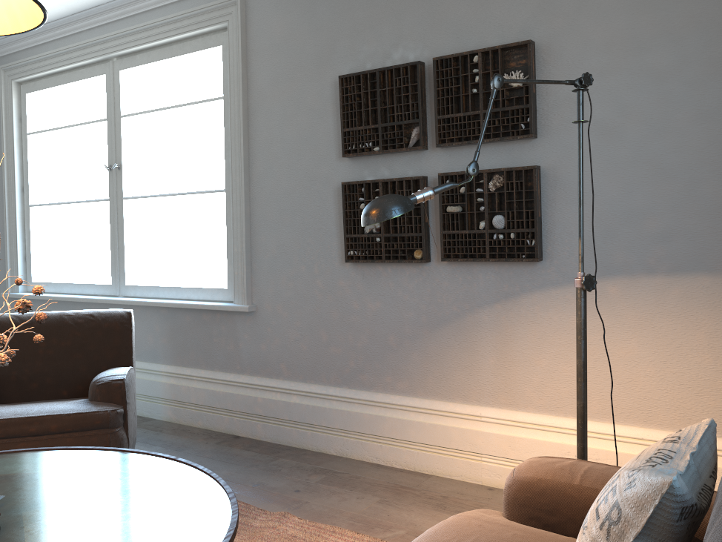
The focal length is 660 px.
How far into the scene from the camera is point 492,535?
1538 millimetres

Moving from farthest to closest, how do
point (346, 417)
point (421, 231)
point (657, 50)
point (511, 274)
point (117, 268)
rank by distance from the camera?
point (117, 268), point (346, 417), point (421, 231), point (511, 274), point (657, 50)

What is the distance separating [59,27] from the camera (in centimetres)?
469

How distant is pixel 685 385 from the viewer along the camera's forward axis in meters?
2.61

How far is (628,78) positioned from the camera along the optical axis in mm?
2664

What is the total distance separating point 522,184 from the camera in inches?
114

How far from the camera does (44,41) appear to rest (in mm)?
4843

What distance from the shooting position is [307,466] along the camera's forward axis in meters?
3.33

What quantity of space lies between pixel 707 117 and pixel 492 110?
0.85 meters

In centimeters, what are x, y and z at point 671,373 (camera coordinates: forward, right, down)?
(263, 124, 41)

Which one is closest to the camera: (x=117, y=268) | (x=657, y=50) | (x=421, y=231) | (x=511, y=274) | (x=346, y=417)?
(x=657, y=50)

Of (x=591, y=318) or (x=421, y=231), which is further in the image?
(x=421, y=231)

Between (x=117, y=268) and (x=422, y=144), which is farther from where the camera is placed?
(x=117, y=268)

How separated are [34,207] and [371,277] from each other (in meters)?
3.31

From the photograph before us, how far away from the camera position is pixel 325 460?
3433mm

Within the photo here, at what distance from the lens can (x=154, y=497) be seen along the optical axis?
1685mm

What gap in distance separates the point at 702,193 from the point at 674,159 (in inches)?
6.6

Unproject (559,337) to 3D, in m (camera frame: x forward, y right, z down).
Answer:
(2.87, 0.86, 0.29)

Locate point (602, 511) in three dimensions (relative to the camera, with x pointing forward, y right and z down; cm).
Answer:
(118, 43, 43)

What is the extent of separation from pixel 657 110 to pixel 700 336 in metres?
0.91

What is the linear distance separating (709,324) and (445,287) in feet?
3.70

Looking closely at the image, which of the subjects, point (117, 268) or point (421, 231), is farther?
point (117, 268)

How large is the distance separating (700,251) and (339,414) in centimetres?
189
